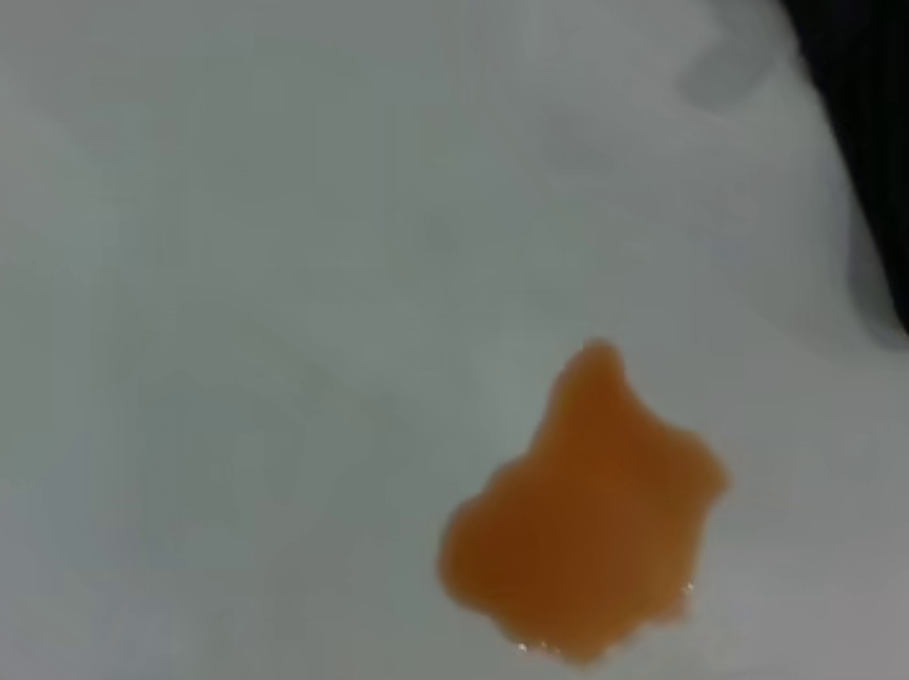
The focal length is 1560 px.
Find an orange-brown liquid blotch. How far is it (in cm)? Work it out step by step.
Pixel: (584, 514)
Endpoints: (517, 459), (689, 589)
Size in the image = sqrt((689 - 517)**2 + (589 - 459)**2) = 216 px
True size ~ 3.8 cm
Distance = focal length * true size / size in the image = 1560 * 3.8 / 216 = 27.4 cm
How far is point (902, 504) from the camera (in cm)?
29.5
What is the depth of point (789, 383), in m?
0.30
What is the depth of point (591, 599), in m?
0.27
